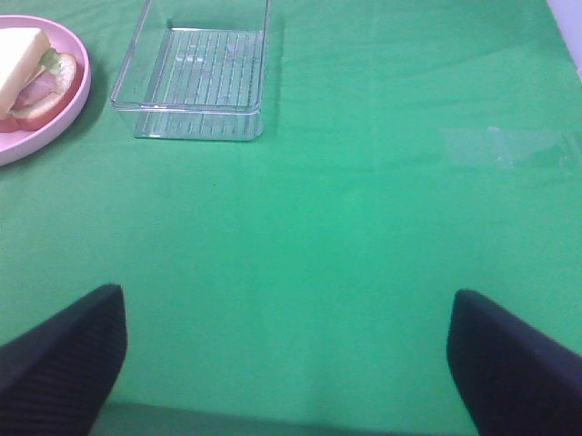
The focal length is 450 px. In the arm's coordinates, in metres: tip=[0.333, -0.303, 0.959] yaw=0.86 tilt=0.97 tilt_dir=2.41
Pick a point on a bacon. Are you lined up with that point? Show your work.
Bacon: pixel (43, 85)
Where the gripper would land if lowered vertically: (274, 435)
Gap right in the image ≈ -0.223 m
Gap up in the image ≈ 0.295 m
Image right, in the arm's axes = (cos(yaw), sin(yaw)) = (cos(0.86), sin(0.86)) = (0.652, 0.758)
Image up, in the arm's axes = (-sin(yaw), cos(yaw)) = (-0.758, 0.652)
Move = gap right × image right + gap up × image up = -0.223 × (0.652, 0.758) + 0.295 × (-0.758, 0.652) = (-0.369, 0.023) m
Target = tip + move = (0.333, -0.303) + (-0.369, 0.023) = (-0.036, -0.280) m
Length of the move = √((-0.369)² + 0.023²) = 0.370 m
Lined up (within 0.02 m)? 0.370 ≥ 0.02, so no
